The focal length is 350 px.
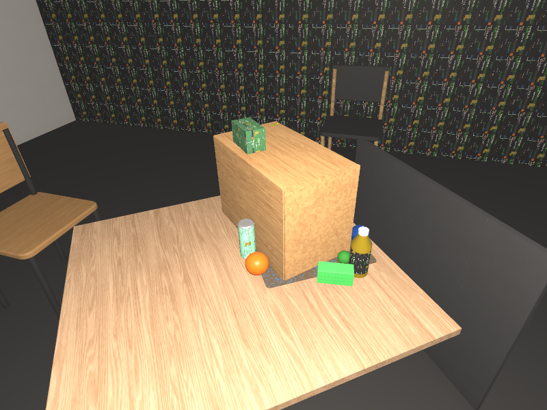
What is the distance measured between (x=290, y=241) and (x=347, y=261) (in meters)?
0.228

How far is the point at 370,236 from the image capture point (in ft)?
5.724

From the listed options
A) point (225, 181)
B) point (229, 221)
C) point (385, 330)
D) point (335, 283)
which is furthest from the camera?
point (229, 221)

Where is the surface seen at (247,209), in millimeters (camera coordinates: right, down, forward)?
(-88, 15, 1171)

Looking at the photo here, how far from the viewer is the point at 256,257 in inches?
42.26

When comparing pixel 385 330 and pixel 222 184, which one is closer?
pixel 385 330

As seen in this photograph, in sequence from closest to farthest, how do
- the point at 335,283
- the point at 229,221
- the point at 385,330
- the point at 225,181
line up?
the point at 385,330
the point at 335,283
the point at 225,181
the point at 229,221

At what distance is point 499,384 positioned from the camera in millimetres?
1408

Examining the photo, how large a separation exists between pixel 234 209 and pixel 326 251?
371 millimetres

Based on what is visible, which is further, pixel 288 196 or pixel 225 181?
pixel 225 181

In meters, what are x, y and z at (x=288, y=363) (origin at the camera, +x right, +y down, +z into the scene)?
(0.038, 0.386, 0.851)

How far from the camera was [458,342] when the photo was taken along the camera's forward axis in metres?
1.330

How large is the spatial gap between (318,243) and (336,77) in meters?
1.956

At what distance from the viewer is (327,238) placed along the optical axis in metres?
1.101

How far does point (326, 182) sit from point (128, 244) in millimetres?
754

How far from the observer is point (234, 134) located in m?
1.163

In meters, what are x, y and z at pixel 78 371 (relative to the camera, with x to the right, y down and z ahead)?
(-0.471, 0.403, 0.845)

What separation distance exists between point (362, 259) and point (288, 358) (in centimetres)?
36.4

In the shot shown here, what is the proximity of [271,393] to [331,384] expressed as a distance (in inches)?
5.68

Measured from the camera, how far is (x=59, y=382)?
822mm

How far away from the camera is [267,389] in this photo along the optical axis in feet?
2.619

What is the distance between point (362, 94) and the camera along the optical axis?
2682 mm
